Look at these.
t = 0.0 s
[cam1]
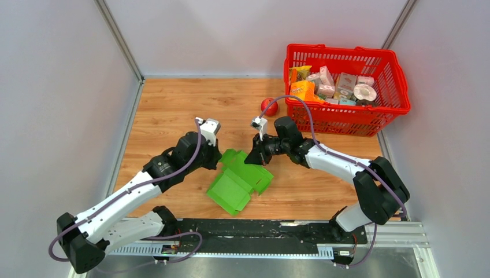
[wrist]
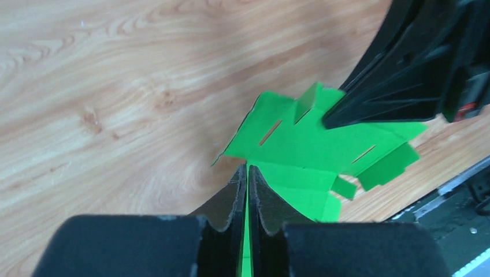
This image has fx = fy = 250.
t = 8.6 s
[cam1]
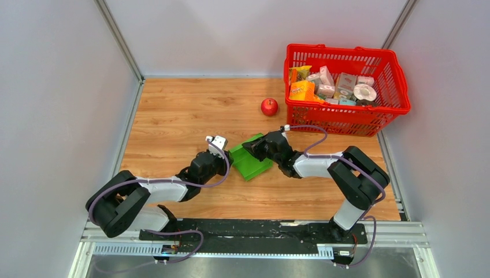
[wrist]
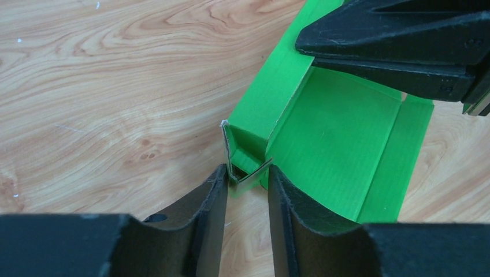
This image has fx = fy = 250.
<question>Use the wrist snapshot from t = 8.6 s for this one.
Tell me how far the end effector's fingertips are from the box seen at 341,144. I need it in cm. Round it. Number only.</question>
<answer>9</answer>
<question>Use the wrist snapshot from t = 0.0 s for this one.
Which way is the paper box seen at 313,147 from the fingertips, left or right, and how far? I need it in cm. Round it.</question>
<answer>right 6</answer>
